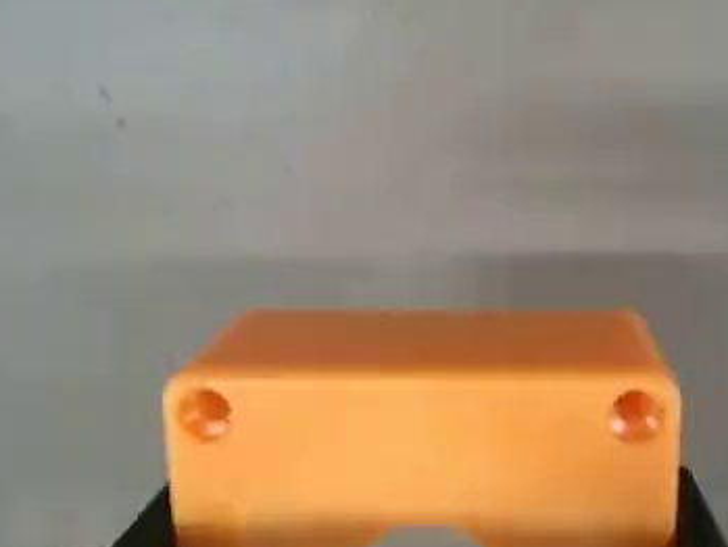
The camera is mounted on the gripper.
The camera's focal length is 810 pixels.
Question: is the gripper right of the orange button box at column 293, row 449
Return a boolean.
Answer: True

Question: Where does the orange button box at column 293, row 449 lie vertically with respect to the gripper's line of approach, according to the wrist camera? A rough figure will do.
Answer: 0.02 m up

